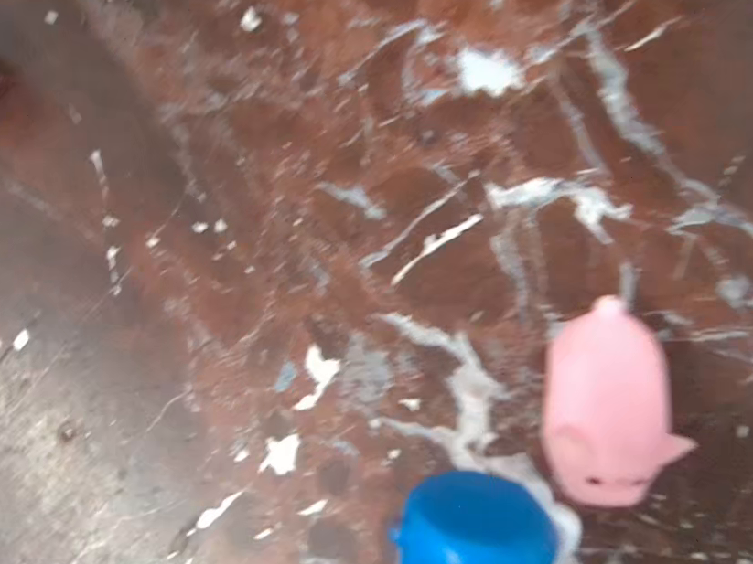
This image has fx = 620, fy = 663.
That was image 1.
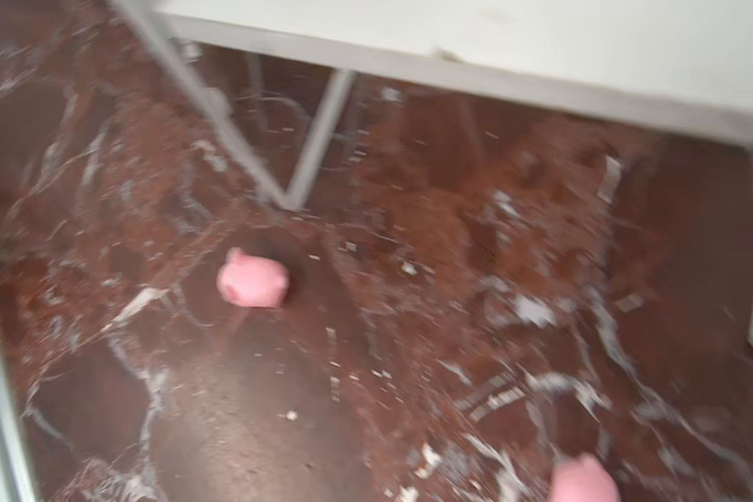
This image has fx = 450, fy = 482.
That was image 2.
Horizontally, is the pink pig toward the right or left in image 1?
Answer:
right
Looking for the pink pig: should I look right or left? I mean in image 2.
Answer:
left
